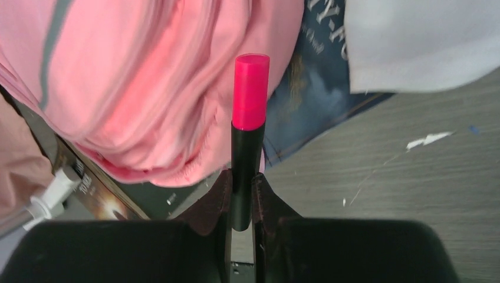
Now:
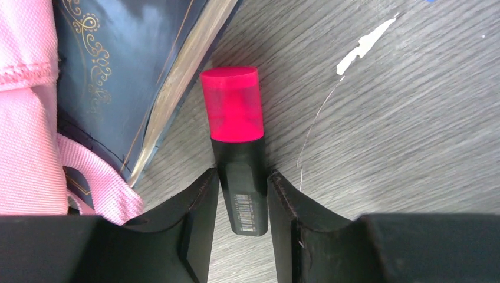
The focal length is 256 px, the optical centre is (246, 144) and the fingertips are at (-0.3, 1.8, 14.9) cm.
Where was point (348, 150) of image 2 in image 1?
[393, 190]
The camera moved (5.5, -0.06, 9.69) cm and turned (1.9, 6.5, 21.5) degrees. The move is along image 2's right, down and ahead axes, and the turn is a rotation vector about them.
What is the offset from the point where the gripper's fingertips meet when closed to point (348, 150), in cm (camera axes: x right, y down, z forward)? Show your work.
In image 1: (393, 190)
Lens distortion: small, but the parallax is too slight for a reliable depth
Estimated depth ~ 13.5 cm
Right of the camera = (x - centre x) * depth / focal length = (348 - 246) * 13.5 / 256 = 5.4 cm
Down from the camera = (y - centre y) * depth / focal length = (150 - 144) * 13.5 / 256 = 0.3 cm
Offset = (right, down, depth) - fingertips = (5.4, 0.3, 13.5) - (-0.3, 1.8, 14.9) = (5.7, -1.5, -1.4) cm
Would the fingertips close on that exact spot? no
